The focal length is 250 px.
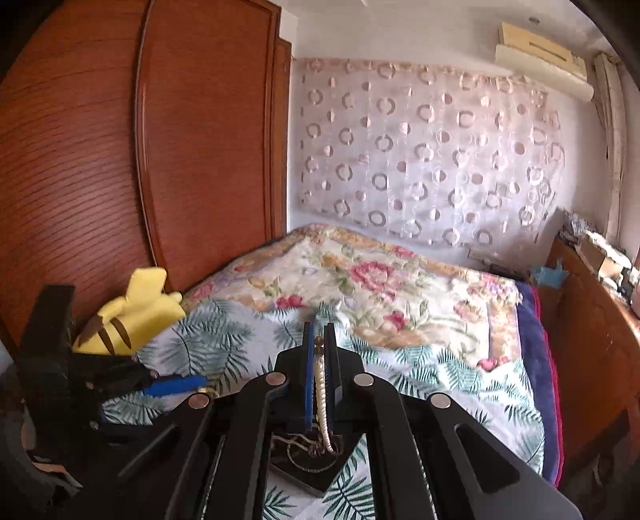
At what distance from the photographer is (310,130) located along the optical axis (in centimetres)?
196.1

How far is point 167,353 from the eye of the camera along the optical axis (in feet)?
1.170

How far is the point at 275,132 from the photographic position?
1189 millimetres

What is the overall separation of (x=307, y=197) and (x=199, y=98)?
1.612 m

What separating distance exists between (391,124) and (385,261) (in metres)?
1.188

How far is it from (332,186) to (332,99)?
0.801 metres

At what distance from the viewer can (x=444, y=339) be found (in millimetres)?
777

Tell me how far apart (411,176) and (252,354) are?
1853 mm

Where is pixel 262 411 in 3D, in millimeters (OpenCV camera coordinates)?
(-17, 43, 65)

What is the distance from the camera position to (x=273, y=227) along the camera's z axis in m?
1.465

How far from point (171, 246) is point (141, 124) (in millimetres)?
495

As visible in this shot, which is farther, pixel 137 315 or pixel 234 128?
pixel 234 128

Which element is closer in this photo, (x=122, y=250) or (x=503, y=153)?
(x=122, y=250)

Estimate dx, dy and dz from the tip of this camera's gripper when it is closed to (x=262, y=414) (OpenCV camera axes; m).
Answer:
(-0.018, 0.007, -0.066)

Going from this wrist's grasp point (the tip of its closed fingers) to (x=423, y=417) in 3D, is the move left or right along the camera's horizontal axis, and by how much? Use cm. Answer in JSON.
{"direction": "right", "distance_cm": 3.4}

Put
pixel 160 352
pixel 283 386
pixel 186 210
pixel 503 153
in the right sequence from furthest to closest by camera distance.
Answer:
pixel 503 153 > pixel 186 210 > pixel 160 352 > pixel 283 386

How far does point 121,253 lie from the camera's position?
0.685 meters

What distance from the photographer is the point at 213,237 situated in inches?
41.83

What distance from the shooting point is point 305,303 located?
93.4 centimetres

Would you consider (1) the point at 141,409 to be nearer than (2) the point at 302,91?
Yes

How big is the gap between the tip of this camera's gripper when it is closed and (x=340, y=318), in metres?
0.672

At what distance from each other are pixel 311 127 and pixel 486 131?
148.2cm

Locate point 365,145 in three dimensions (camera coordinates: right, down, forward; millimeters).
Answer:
(384, -1026, 1823)

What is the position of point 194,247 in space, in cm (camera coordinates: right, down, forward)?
(-53.9, -10.0, 97.0)

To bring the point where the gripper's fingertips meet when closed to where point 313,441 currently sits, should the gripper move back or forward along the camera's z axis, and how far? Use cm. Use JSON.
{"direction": "forward", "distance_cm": 10.7}

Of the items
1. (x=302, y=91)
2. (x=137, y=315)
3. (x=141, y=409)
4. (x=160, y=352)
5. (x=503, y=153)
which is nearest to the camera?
(x=141, y=409)

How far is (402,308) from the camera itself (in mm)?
932
